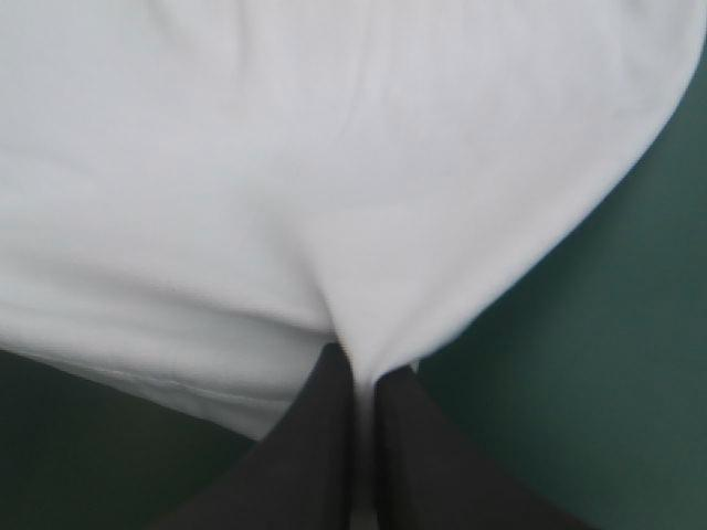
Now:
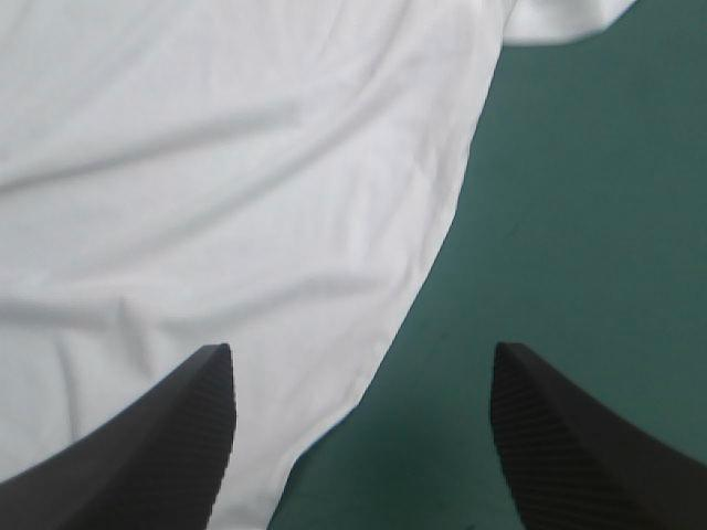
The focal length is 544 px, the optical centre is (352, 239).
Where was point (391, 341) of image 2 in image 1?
out of view
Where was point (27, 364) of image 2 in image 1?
out of view
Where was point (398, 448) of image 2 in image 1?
out of view
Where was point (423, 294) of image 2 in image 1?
out of view
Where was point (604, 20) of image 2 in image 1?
out of view
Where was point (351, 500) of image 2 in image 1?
out of view
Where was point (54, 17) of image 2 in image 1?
out of view
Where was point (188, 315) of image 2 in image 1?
out of view
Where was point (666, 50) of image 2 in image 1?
out of view
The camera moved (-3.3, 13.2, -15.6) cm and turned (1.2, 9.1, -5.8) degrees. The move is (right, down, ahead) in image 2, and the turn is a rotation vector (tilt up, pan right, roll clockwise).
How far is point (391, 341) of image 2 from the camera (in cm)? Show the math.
In image 1: out of view, so can't triangulate
Depth ≈ 33.8 cm
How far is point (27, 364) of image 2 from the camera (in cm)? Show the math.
In image 1: out of view, so can't triangulate
Depth ≈ 34.5 cm
